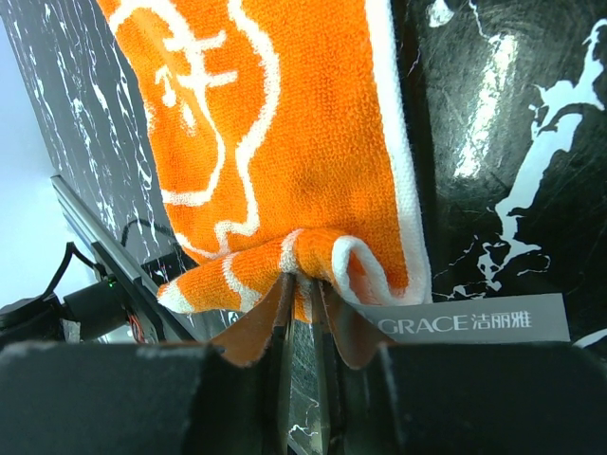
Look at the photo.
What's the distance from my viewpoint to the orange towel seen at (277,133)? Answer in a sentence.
I'd estimate 124mm.

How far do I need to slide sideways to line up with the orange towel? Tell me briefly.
About 8mm left.

